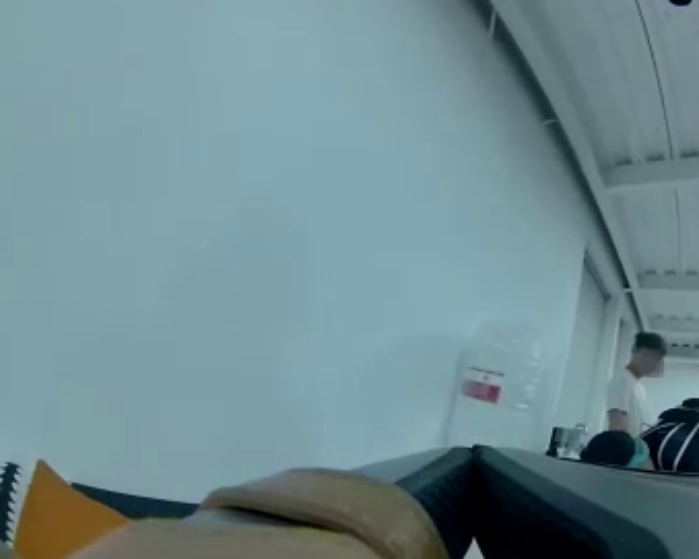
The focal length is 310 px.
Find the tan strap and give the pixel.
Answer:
(297, 539)

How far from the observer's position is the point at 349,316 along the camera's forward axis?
2.939 ft

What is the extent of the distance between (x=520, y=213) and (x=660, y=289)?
2.90 m

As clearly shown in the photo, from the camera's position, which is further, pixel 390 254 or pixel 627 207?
pixel 627 207

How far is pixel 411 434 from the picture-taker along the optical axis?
985 millimetres

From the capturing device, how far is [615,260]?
2.41 metres

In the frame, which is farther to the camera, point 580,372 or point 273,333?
point 580,372

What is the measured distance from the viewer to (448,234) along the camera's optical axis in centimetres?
110.5

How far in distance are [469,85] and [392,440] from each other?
1.44 metres

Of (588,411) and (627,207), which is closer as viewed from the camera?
(627,207)

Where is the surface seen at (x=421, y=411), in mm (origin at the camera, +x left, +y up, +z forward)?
(-228, -460, 1015)

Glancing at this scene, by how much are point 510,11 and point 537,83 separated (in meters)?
0.61

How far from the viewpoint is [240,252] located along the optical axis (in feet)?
2.47

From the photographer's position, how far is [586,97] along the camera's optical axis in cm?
140.7

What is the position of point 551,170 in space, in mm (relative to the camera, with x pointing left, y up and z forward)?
(-1196, 723, 1613)

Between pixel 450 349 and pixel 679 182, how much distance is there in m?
1.97

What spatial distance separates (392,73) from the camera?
0.97 m

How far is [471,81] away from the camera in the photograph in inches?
47.05
